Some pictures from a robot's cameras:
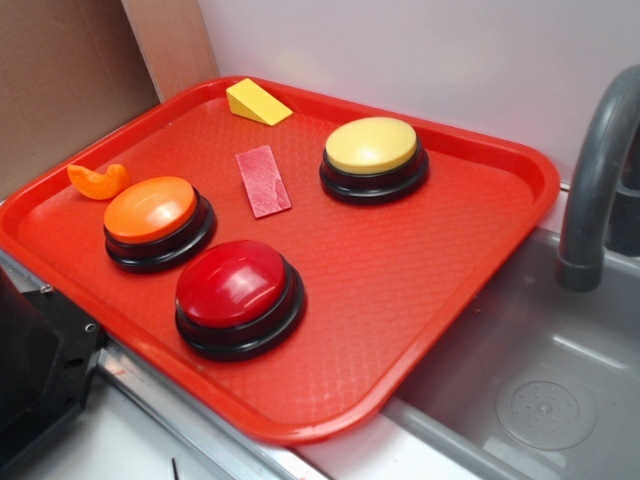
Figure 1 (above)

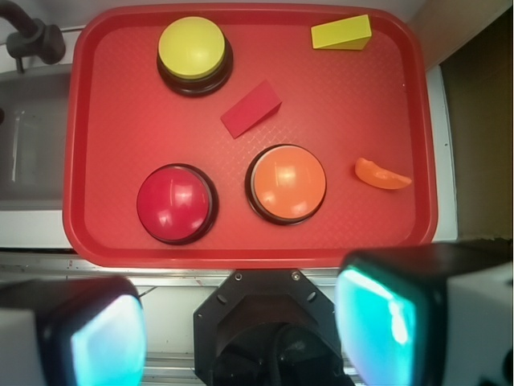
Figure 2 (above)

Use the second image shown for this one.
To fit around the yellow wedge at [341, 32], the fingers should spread 34 mm.
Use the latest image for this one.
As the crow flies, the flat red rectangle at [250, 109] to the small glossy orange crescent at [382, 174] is 158 mm.
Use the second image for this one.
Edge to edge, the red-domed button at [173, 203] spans 74 mm.
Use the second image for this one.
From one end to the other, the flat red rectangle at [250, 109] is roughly 65 mm.
